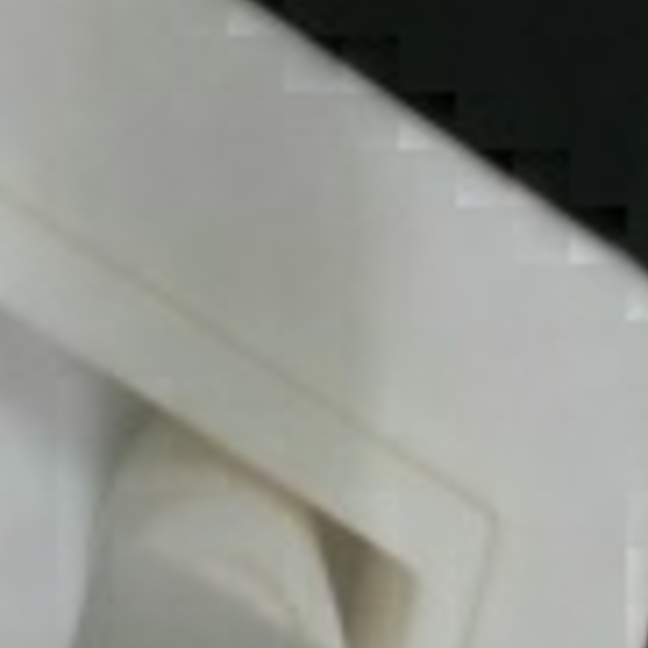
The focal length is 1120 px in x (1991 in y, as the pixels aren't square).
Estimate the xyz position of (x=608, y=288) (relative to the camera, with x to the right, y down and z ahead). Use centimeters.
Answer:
(3.3, -0.2, 13.3)

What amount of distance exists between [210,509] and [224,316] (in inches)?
0.53

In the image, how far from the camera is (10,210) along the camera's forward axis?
12.1 centimetres

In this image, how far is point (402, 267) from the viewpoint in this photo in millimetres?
128

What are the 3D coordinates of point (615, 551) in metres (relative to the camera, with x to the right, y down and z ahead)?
(0.034, 0.015, 0.136)

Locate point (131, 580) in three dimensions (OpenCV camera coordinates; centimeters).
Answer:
(-2.0, 1.5, 11.4)

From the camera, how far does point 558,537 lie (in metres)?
0.14

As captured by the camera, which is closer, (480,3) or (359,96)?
(359,96)

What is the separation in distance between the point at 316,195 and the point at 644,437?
1.67 inches

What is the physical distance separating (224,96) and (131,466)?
37 millimetres

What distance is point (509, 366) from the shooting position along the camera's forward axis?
132mm

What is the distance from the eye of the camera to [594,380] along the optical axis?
0.13m

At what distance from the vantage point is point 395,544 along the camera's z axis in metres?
0.13

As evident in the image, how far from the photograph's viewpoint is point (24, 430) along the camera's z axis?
14.9 cm

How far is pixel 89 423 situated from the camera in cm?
15.0

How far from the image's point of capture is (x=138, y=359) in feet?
0.41

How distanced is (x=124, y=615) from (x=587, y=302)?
5.8 cm

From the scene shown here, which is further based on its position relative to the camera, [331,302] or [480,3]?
[480,3]

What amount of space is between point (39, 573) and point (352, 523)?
0.05 m

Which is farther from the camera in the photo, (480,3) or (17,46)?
(480,3)
